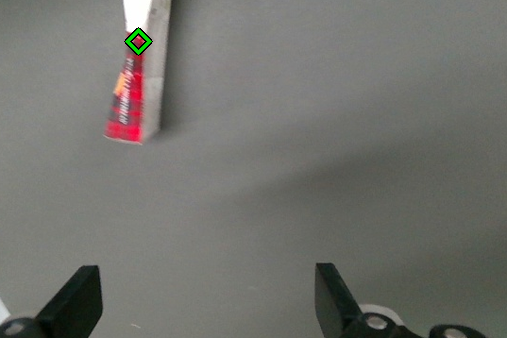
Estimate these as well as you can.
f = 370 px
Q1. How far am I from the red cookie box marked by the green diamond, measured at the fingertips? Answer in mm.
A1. ~294mm

